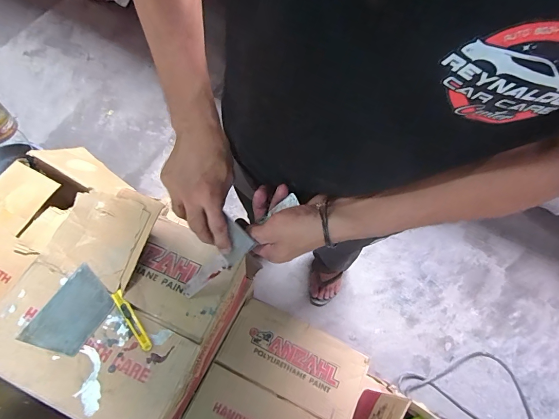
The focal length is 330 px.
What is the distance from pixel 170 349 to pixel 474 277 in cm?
123.9

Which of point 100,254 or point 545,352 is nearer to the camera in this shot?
point 100,254

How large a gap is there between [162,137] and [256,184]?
1.142 metres

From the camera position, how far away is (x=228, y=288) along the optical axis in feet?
1.940

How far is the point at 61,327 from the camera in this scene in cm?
53.2

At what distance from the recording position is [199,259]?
0.608 m

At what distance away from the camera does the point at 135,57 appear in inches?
63.56

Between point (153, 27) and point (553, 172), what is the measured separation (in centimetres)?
41.9

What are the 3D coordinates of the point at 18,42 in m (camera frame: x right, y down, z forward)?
(-1.256, -0.801, 1.592)

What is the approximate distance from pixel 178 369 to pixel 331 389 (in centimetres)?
39.2

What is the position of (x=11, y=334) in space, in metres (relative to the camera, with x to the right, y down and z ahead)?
(-0.418, 0.195, 0.515)

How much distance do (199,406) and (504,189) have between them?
0.700 m

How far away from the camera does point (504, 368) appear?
1.136 meters

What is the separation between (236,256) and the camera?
0.458 meters

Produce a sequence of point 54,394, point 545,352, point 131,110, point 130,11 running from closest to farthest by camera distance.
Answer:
1. point 54,394
2. point 545,352
3. point 131,110
4. point 130,11

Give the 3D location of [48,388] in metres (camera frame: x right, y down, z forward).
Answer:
(-0.344, 0.267, 0.491)

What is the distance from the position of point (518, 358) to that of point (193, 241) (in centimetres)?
124.2

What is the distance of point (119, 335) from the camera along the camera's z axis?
21.06 inches

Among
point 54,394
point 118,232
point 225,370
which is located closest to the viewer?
point 54,394

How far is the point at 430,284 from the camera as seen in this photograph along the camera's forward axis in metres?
1.283

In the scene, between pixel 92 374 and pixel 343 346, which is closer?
pixel 92 374

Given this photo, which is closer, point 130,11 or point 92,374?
point 92,374

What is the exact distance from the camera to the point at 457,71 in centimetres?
18.7
